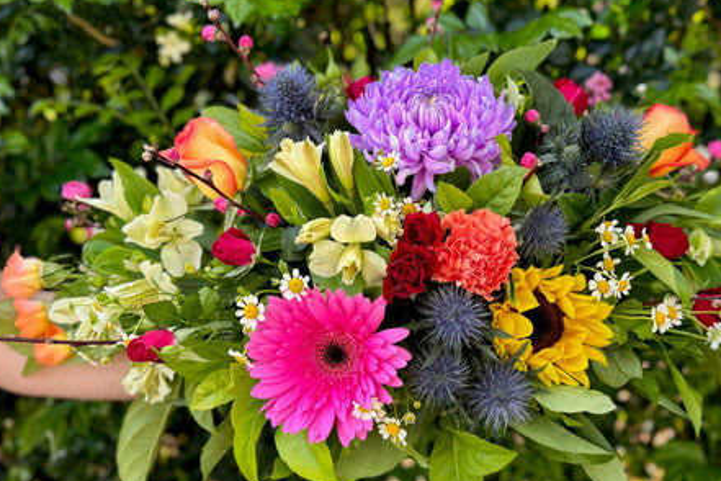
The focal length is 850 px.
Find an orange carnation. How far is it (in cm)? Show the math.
Location: (476, 251)
Opposite edges: (463, 287), (491, 211)
Apparent span = √((491 - 463)² + (287 - 211)²) = 81 px
True span ≈ 4.7 cm
Distance = focal length · true span / apparent span = 850 · 4.7 / 81 = 49.3 cm
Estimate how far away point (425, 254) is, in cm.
50.5
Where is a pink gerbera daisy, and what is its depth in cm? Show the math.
Location: (324, 362)
Opposite edges: (259, 398), (406, 329)
Apparent span = √((406 - 259)² + (398 - 329)²) = 162 px
True span ≈ 9.8 cm
Distance = focal length · true span / apparent span = 850 · 9.8 / 162 = 51.4 cm
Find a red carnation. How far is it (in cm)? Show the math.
Location: (407, 270)
Opposite edges: (388, 301), (422, 247)
Apparent span = √((422 - 388)² + (301 - 247)²) = 64 px
True span ≈ 3.8 cm
Distance = focal length · true span / apparent span = 850 · 3.8 / 64 = 50.5 cm
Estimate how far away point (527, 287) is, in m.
0.538
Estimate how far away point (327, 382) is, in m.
0.519
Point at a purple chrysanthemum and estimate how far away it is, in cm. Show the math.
Location: (430, 123)
Opposite edges: (345, 116), (512, 128)
Apparent span = √((512 - 345)² + (128 - 116)²) = 167 px
True span ≈ 10.4 cm
Distance = focal length · true span / apparent span = 850 · 10.4 / 167 = 52.9 cm
